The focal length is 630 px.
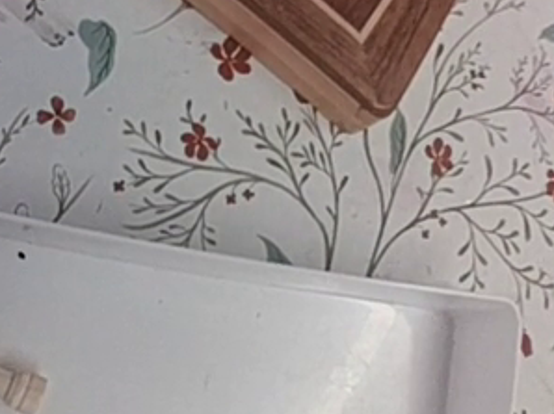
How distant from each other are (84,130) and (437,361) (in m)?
0.16

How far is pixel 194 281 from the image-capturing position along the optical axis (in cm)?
20.7

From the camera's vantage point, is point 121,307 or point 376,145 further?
point 376,145

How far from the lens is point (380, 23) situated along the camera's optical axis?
22.8 cm

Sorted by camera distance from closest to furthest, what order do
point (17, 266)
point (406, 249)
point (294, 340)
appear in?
point (17, 266), point (294, 340), point (406, 249)

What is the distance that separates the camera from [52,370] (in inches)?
7.23

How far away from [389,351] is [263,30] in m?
0.13

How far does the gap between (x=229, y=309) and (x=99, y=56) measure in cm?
9.8

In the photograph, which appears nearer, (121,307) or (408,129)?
(121,307)

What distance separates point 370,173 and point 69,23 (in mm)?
125

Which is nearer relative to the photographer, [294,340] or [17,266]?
[17,266]

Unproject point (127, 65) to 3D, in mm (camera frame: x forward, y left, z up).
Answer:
(212, 52, 49)

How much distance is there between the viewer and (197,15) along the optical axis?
0.742 feet

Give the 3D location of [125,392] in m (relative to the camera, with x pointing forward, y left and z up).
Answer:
(0.191, 0.047, -0.059)

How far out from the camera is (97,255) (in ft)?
0.64

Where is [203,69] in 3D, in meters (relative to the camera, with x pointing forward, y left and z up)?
(0.223, 0.026, 0.049)

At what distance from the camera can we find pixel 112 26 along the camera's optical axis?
0.21 m

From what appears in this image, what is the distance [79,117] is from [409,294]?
0.13 metres

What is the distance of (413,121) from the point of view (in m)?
0.26

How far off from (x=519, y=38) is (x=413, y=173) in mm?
105

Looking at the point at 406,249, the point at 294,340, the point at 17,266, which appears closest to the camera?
the point at 17,266

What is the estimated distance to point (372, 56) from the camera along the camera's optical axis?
224 millimetres

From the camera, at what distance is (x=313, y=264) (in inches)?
8.96
